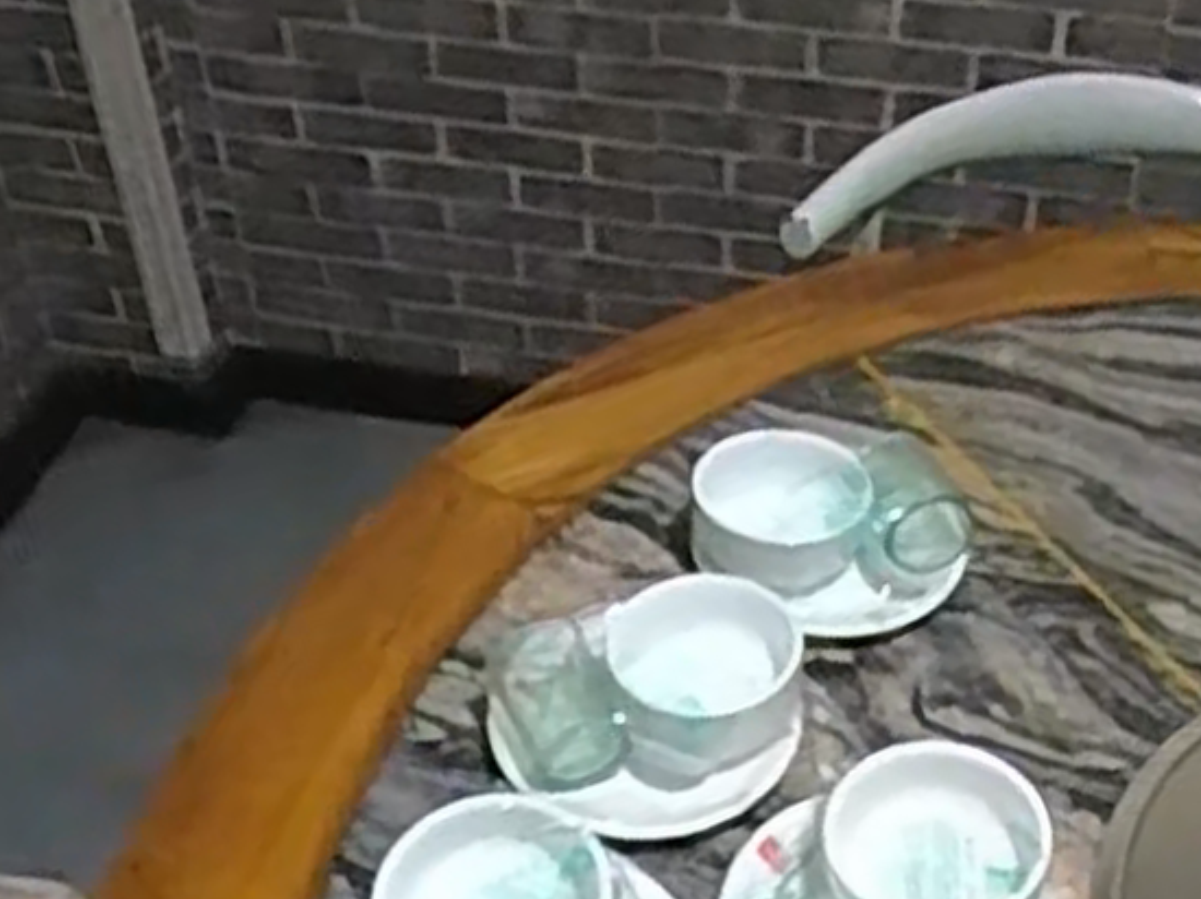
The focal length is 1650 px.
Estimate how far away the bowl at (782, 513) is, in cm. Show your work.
Edges: (690, 513), (870, 513)
Physical span ~ 9.9 cm
Span in pixels = 870 - 690 = 180 px
Depth = focal length * physical span / span in pixels = 1650 * 9.9 / 180 = 90.8 cm
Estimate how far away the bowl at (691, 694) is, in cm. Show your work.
Edges: (695, 573), (695, 784)
Physical span ~ 10.6 cm
Span in pixels = 784 - 573 = 211 px
Depth = focal length * physical span / span in pixels = 1650 * 10.6 / 211 = 82.9 cm
